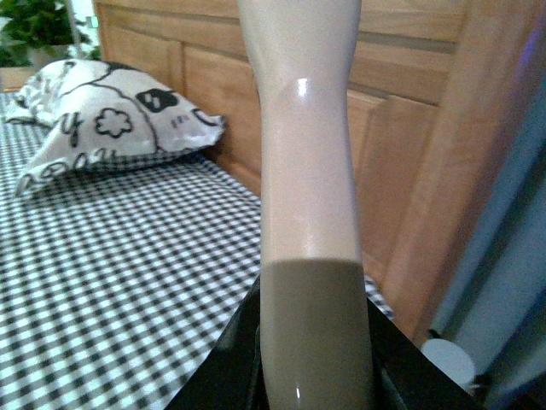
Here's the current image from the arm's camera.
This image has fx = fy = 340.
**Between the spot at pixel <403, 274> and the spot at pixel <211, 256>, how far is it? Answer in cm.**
Best guess: 28.5 centimetres.

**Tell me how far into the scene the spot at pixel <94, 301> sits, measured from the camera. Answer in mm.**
The spot at pixel <94, 301> sits about 441 millimetres away.

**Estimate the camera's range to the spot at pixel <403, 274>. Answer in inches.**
Somewhere near 18.5 inches.

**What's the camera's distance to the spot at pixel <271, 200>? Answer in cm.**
That's 8.2 centimetres.

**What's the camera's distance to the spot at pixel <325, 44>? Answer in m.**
Somewhere near 0.096 metres.

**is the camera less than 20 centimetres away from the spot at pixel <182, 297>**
Nope.

